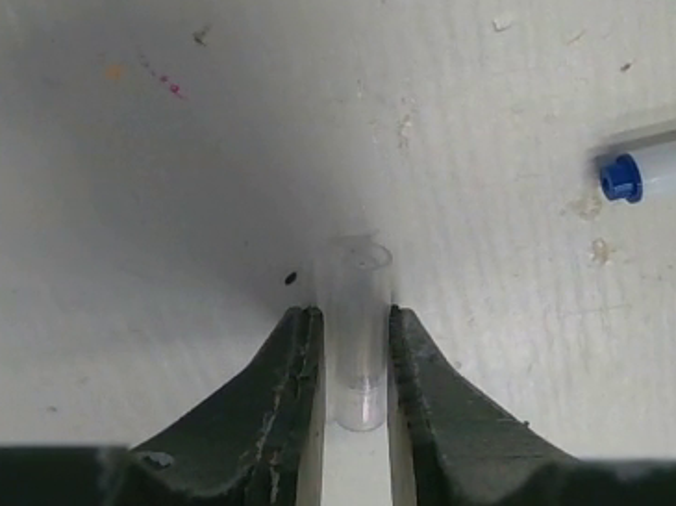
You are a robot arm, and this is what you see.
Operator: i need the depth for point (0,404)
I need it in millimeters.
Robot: About 158mm
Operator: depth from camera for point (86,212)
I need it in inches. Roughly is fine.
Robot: About 5in
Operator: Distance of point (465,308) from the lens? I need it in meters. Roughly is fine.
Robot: About 0.16m
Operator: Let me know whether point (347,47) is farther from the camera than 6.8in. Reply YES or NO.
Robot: NO
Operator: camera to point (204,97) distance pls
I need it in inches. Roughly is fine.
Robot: About 5in
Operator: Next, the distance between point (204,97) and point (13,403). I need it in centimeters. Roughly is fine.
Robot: About 8cm
